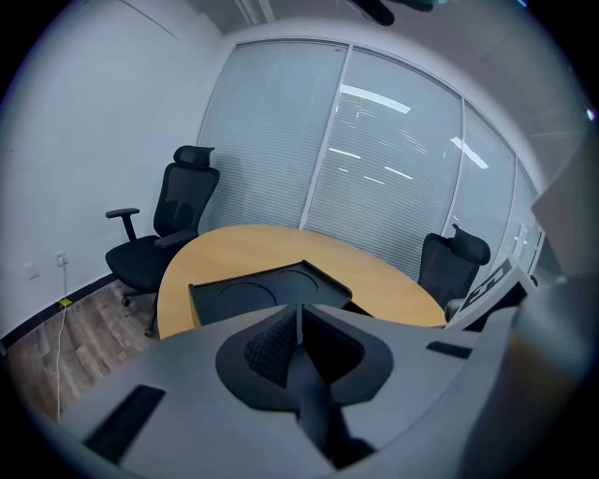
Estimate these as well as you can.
i need the depth for point (337, 158)
Roughly is fine. Reply in plain English.
The camera depth at point (337, 158) is 790 millimetres.
i need the depth for point (220, 119)
Roughly is fine. Reply in plain English.
The camera depth at point (220, 119) is 818 millimetres.
i need the depth for point (226, 294)
Roughly is fine. Reply in plain English.
The camera depth at point (226, 294) is 168 millimetres.
i need the depth for point (390, 150)
Roughly is fine. Reply in plain English.
The camera depth at point (390, 150) is 714 millimetres.
i need the depth for point (415, 141)
Roughly is fine. Reply in plain English.
The camera depth at point (415, 141) is 661 millimetres.
